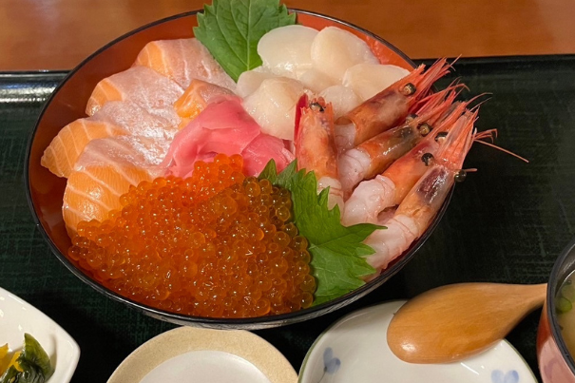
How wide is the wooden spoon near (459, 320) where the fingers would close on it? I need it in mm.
Roughly 30 mm
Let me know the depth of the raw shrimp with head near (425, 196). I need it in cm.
Roughly 29.6 cm
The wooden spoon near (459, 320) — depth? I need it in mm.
Roughly 292 mm
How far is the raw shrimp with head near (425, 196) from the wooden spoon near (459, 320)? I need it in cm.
Roughly 5.2 cm
